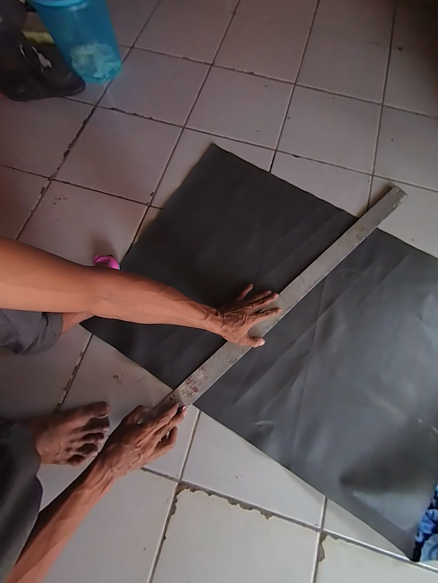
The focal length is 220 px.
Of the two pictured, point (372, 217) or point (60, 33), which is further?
point (60, 33)

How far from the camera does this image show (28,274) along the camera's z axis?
22.1cm

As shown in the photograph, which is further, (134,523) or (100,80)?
(100,80)

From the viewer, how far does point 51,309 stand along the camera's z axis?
25.9cm

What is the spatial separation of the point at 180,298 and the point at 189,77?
2.589ft

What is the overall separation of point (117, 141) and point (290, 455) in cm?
94.7

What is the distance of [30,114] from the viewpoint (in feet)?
2.281

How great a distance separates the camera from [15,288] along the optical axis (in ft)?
0.699

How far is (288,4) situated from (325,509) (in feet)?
5.217

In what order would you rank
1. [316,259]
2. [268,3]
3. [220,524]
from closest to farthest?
[220,524], [316,259], [268,3]

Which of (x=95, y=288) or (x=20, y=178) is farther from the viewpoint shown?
(x=20, y=178)

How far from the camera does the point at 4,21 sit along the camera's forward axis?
0.657 metres

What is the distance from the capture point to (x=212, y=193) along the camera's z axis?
0.621 m

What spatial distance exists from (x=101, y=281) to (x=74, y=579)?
606 mm

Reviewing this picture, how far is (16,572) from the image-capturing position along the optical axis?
269mm

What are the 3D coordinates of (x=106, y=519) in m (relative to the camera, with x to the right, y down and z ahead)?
(-0.241, 0.489, 0.469)

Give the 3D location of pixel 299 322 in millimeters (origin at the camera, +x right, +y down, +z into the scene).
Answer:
(198, 75, 538)

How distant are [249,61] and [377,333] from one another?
4.130 ft

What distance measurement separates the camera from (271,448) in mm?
468

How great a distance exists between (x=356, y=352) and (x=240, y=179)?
1.814 ft

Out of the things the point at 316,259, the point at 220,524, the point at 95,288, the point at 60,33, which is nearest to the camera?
the point at 95,288

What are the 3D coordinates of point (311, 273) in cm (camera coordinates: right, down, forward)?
(24.0, -4.8, 56.8)

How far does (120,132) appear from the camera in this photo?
674mm
